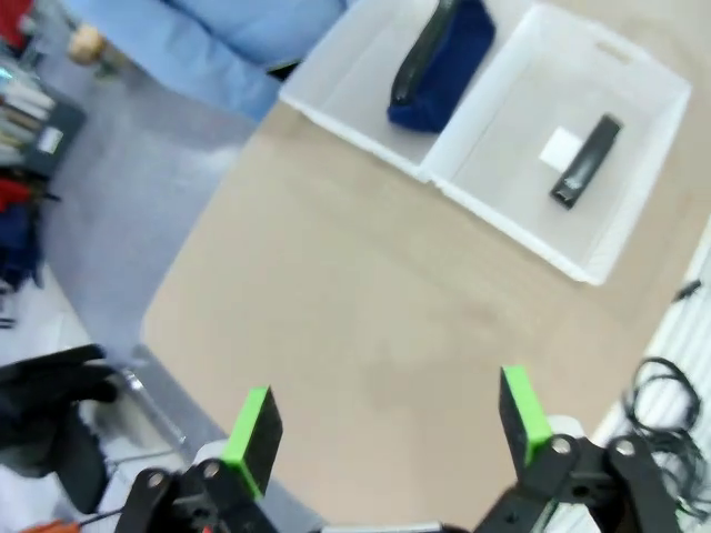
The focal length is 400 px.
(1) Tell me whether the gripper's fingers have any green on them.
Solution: Yes, both gripper fingers have bright green on them.
(2) If I'm looking through this camera, how far away is the point at column 609, row 207, in meters? Leave out the unit.
Solution: 0.41
(3) What distance is the point at column 40, row 317 from the camera at, in meters? Leave out the unit.
Solution: 2.01
(4) Which one is deeper in the image, the pouch near column 439, row 57 or the point at column 39, row 148?
Solution: point at column 39, row 148
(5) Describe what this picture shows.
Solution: A two-finger gripper is held over a mostly bare tan tabletop, with two white bins at the far side holding a dark blue pouch and a slim black object, and some black cable off to the right.
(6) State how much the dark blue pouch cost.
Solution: The photo doesn't show what the pouch cost, so I can't tell.
